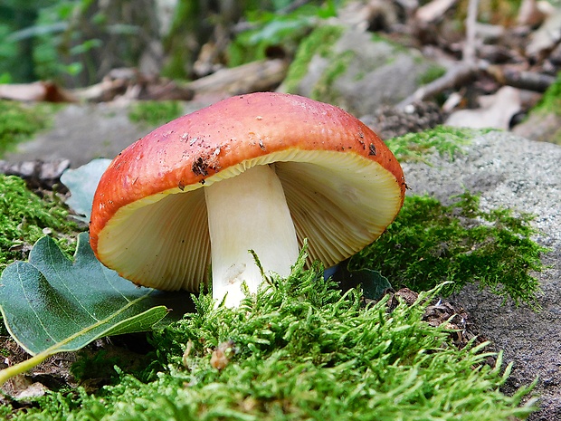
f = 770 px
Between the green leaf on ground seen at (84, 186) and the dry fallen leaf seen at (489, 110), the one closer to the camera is the green leaf on ground.
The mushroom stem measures 2.9 centimetres across.
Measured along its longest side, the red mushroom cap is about 9.5 centimetres.
